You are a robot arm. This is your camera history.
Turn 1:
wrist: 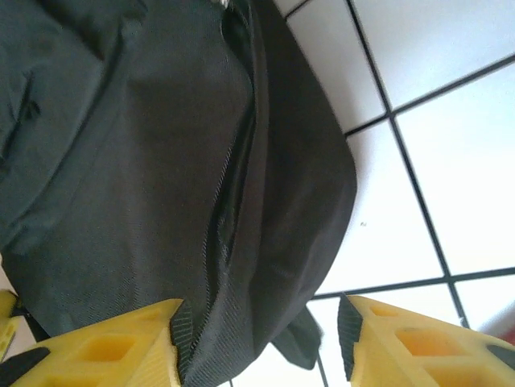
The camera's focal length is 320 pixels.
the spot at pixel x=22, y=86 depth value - 0.251 m.
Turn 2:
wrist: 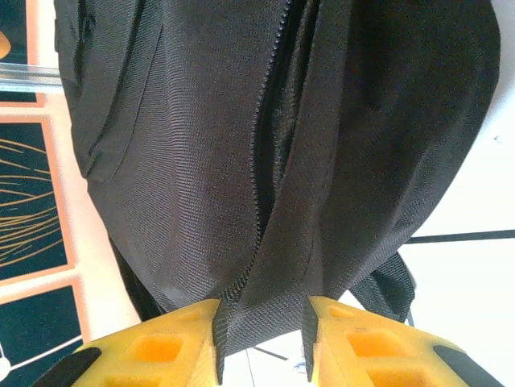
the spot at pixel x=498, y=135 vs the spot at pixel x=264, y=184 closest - The spot at pixel x=264, y=184.
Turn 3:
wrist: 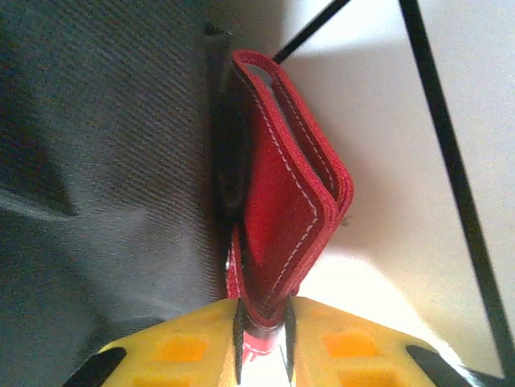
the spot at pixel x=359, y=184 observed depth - 0.094 m.
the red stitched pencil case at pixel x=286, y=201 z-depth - 0.084 m.
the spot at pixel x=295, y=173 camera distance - 0.080 m.
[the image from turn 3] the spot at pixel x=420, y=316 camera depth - 0.086 m.
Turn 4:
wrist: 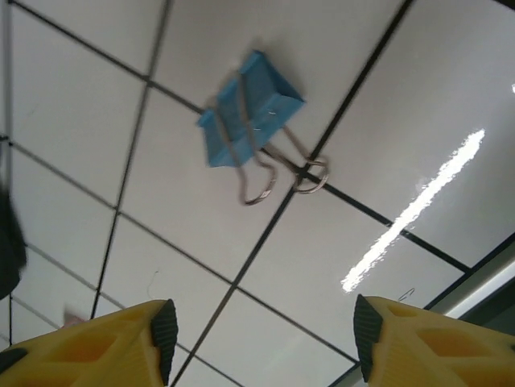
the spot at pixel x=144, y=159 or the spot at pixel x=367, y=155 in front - The spot at pixel x=367, y=155.
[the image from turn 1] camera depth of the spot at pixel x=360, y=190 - 0.204 m.
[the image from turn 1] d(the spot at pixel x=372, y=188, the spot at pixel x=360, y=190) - 0.008 m.
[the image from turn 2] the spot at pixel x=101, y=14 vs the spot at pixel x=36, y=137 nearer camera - The spot at pixel x=101, y=14.
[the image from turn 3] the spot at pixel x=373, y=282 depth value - 0.097 m.
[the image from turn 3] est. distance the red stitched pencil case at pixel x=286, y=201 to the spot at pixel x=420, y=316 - 0.048 m.
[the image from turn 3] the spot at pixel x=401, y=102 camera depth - 0.078 m.
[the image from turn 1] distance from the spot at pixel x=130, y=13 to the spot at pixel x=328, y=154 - 0.152 m.
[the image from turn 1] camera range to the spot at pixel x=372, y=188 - 0.199 m.
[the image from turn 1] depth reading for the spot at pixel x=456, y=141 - 0.170 m.
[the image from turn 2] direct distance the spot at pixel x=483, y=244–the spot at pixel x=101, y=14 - 0.257 m.
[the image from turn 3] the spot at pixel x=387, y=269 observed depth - 0.092 m.
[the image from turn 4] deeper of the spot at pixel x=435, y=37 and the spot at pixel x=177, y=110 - The spot at pixel x=177, y=110.
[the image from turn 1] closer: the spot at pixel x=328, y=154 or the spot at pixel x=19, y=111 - The spot at pixel x=328, y=154.
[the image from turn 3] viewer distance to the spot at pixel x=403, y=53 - 0.075 m.
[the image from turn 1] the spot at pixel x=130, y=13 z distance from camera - 0.198 m.
